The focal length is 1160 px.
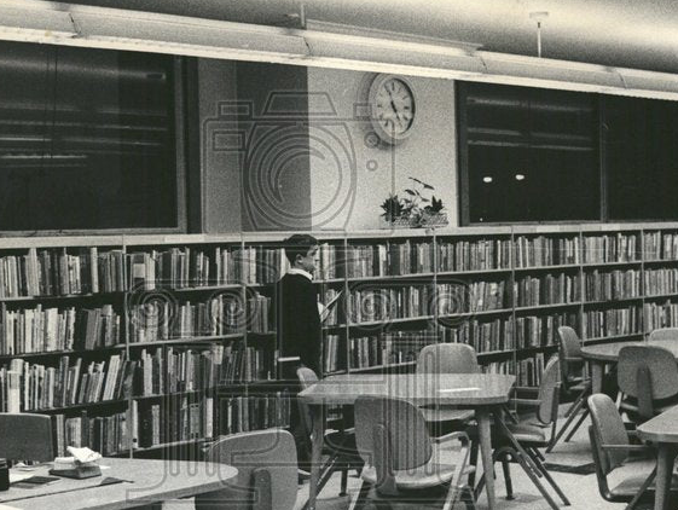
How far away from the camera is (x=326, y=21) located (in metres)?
9.56

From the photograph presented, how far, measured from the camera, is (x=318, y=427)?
6890 mm

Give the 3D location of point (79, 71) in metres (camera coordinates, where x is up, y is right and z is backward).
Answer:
(1.38, -1.96, -8.73)

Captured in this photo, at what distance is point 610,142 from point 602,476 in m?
8.07

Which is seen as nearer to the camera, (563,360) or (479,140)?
(563,360)

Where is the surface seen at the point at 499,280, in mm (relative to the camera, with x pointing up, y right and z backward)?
(-245, 1500, -10862)

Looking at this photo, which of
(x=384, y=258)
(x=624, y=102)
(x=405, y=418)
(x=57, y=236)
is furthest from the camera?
(x=624, y=102)

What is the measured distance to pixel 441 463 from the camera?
22.2 feet

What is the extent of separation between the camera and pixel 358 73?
966cm

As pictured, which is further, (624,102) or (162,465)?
(624,102)

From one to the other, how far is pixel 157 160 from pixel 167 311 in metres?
1.42

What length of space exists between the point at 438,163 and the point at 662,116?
14.5 feet

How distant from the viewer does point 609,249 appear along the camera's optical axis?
1212cm

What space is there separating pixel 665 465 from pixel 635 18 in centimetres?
591

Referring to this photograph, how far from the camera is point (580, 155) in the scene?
12.7 m

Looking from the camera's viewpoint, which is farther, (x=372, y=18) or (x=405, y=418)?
(x=372, y=18)

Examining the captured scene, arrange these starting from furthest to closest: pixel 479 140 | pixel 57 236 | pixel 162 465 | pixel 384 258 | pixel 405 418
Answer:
pixel 479 140
pixel 384 258
pixel 57 236
pixel 405 418
pixel 162 465

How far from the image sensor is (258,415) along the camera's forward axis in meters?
8.82

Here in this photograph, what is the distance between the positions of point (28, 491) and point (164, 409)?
416 centimetres

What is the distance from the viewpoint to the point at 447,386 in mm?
6967

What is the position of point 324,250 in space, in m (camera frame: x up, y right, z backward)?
(0.03, -0.12, -9.08)

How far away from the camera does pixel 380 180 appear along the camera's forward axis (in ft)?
32.4

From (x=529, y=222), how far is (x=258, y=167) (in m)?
3.56
